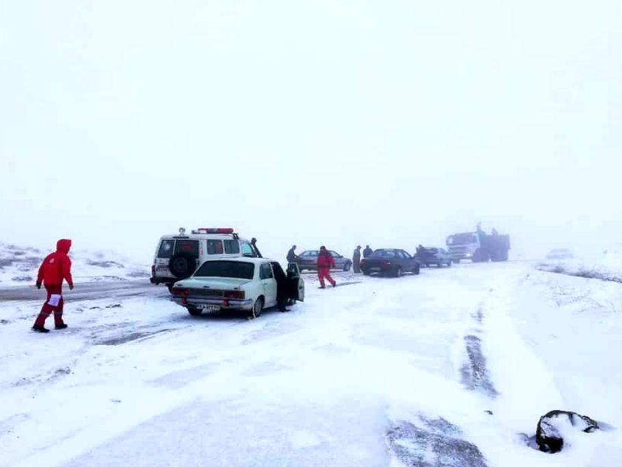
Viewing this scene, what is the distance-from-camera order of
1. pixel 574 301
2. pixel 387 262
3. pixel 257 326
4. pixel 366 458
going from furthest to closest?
pixel 387 262 > pixel 574 301 > pixel 257 326 > pixel 366 458

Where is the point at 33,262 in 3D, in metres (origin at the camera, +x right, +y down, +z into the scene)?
(-15.81, 1.64, 26.39)

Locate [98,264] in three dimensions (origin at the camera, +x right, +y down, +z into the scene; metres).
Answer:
(-13.72, 2.00, 30.12)

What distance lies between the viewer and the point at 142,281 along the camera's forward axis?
23.2 meters

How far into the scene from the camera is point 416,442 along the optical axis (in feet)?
14.8

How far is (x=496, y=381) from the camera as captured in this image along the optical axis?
6619 mm

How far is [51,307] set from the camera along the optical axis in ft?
29.1

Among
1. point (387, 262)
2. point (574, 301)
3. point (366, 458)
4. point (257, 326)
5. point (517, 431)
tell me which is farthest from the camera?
point (387, 262)

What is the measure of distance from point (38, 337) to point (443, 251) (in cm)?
3130

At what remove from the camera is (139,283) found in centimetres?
2156

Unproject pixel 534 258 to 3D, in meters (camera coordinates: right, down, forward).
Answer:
(28.18, 3.20, 61.58)

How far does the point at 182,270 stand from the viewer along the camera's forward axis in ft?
46.7

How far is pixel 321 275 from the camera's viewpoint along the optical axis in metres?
19.5

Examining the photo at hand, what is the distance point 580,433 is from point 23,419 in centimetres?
542

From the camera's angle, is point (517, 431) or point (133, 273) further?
point (133, 273)

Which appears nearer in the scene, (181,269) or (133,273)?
(181,269)

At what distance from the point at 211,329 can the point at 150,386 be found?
4.10 metres

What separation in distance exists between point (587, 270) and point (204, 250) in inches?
881

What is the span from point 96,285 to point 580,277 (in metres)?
20.2

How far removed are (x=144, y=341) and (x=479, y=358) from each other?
18.9 feet

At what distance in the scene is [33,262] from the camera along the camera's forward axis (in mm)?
26268

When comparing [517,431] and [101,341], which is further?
[101,341]

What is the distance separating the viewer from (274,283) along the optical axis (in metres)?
13.0
